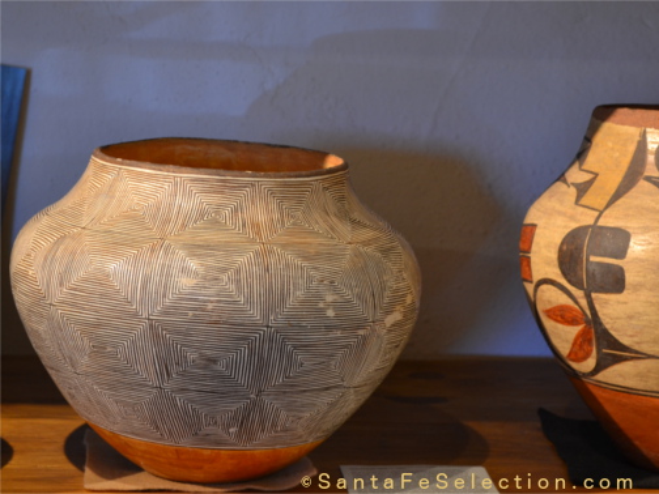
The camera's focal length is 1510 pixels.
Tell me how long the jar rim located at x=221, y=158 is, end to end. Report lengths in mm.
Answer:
It's about 193 mm long.
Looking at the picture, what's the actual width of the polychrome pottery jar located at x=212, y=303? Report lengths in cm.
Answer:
Just about 26.6 cm.
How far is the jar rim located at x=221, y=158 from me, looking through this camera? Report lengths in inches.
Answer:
It's 45.3 in away.
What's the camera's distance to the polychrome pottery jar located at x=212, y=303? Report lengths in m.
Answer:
The polychrome pottery jar located at x=212, y=303 sits about 0.966 m away.
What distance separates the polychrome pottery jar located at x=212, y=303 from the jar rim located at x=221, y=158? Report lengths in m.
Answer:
About 0.214 m, straight-line.
